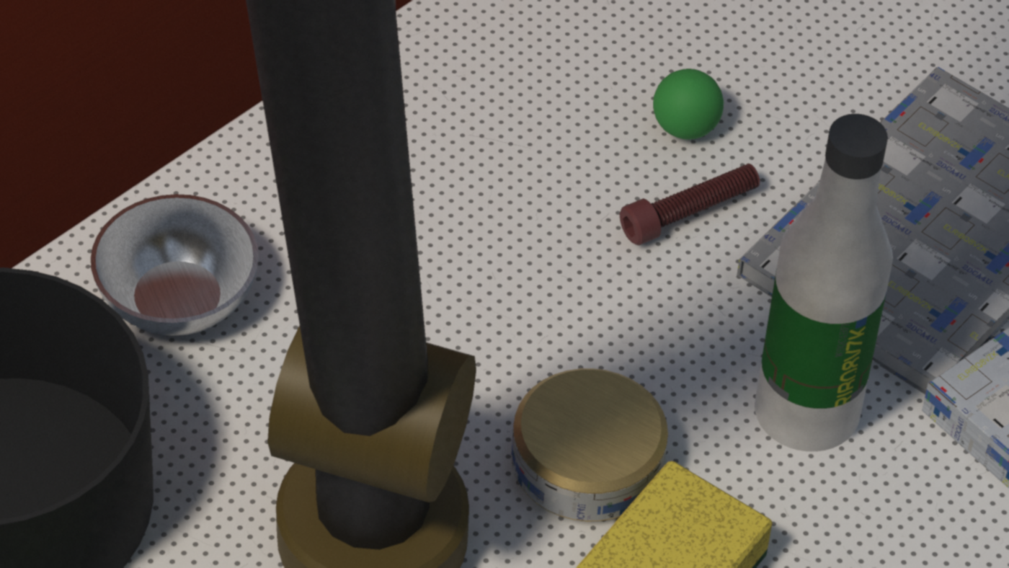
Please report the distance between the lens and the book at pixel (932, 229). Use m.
1.80
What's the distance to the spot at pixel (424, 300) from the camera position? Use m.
1.77
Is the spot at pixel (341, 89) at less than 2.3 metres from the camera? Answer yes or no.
yes
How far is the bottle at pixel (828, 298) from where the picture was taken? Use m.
1.61
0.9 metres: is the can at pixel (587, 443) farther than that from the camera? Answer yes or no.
yes
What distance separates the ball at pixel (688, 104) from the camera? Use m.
1.83
